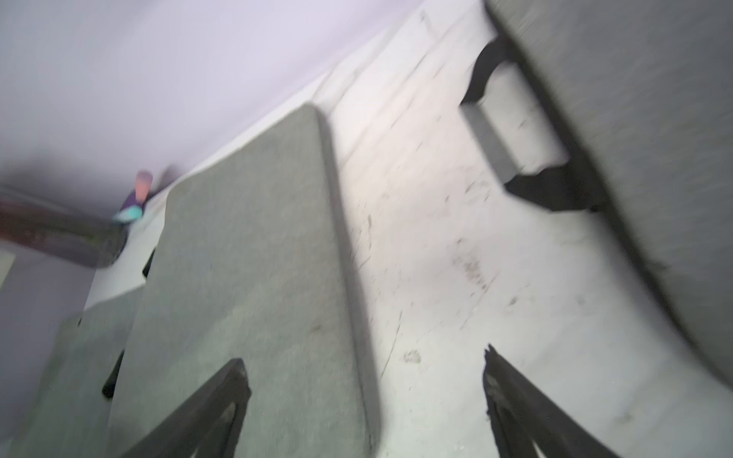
the spot at pixel (202, 138) camera distance: 52 centimeters.
the spot at pixel (62, 441) distance from the spot at pixel (583, 172): 67 centimeters.
camera-to-spot at pixel (583, 172) distance: 18 centimeters.
